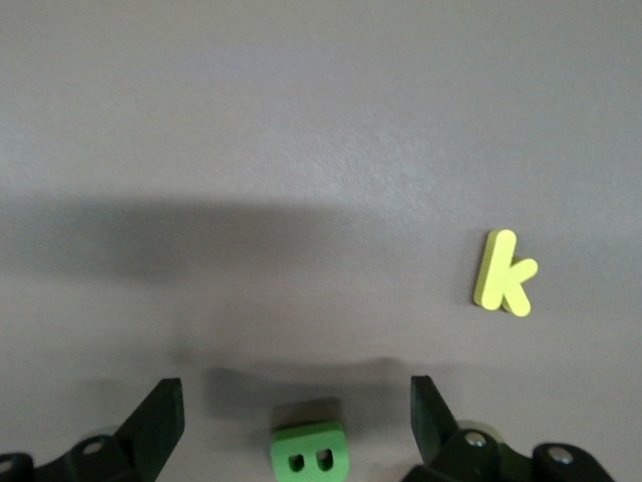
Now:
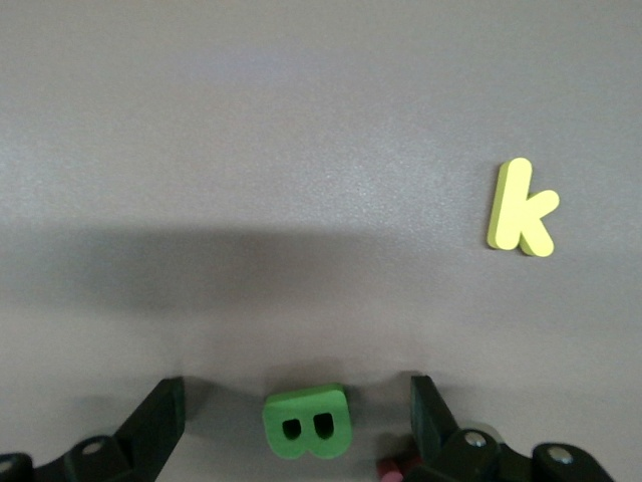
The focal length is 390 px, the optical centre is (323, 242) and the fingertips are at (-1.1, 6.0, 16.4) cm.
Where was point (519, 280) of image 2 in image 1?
[499, 334]
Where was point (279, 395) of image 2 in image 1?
[284, 431]
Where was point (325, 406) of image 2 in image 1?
[326, 443]
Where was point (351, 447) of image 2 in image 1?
[348, 476]
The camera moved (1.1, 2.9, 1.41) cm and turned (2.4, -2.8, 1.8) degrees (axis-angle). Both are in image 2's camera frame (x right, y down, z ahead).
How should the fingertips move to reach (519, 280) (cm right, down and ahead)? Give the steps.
In image 1: (499, 334)
Lens distortion: small
With the camera's turn undone = (499, 334) rotated by (-2.4, 2.8, -1.8) degrees = (528, 348)
Disparity in y = 348 - 280 = 68 px
Pixels from centre = 348 - 242 = 106 px
Depth = (focal length · move down - pixels from centre · move ahead) / disparity = (390 · 2.9 - 106 · 1.41) / 68 = (1131 - 149.46) / 68 = 981.54 / 68 = 14.4 cm
Right of the camera = (x - centre x) · depth / focal length = (519 - 323) · 14.4 / 390 = 7.2 cm
Down from the camera = (y - centre y) · depth / focal length = (280 - 242) · 14.4 / 390 = 1.4 cm
Offset = (right, down, depth) - fingertips = (7.2, 1.4, 14.4) - (-1.1, 6.0, 16.4) = (8.3, -4.6, -2.0) cm
Would the fingertips close on that exact spot? no
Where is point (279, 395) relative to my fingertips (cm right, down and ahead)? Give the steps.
In image 1: (284, 431)
Lens distortion: small
With the camera's turn undone = (284, 431) rotated by (-2.4, 2.8, -1.8) degrees = (309, 452)
Disparity in y = 452 - 395 = 57 px
Pixels from centre = 452 - 242 = 210 px
Depth = (focal length · move down - pixels from centre · move ahead) / disparity = (390 · 2.9 - 210 · 1.41) / 57 = (1131 - 296.1) / 57 = 834.9 / 57 = 14.6 cm
Right of the camera = (x - centre x) · depth / focal length = (279 - 323) · 14.6 / 390 = -1.6 cm
Down from the camera = (y - centre y) · depth / focal length = (395 - 242) · 14.6 / 390 = 5.7 cm
Offset = (right, down, depth) - fingertips = (-1.6, 5.7, 14.6) - (-1.1, 6.0, 16.4) = (-0.5, -0.3, -1.8) cm
Would the fingertips close on that exact spot? yes
